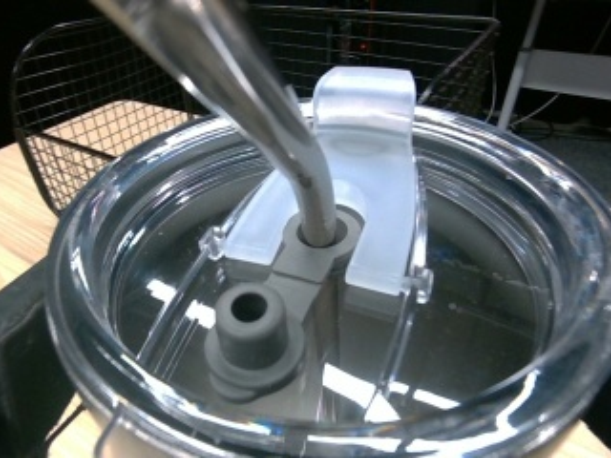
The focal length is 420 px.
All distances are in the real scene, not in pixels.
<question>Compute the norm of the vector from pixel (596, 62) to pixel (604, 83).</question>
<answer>3.3 in.</answer>
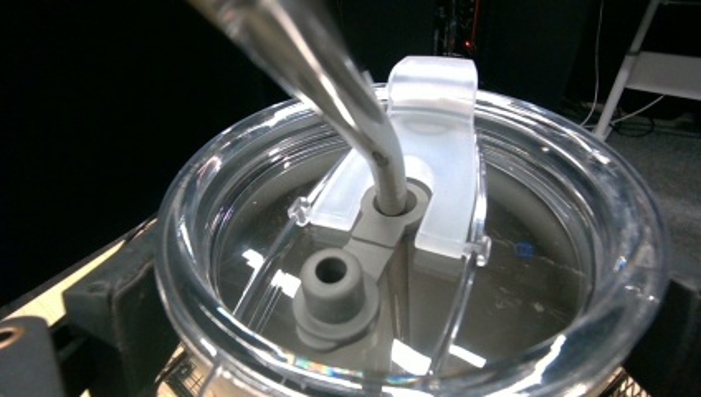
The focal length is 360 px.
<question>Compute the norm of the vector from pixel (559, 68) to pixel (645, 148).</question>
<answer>22.4 in.</answer>
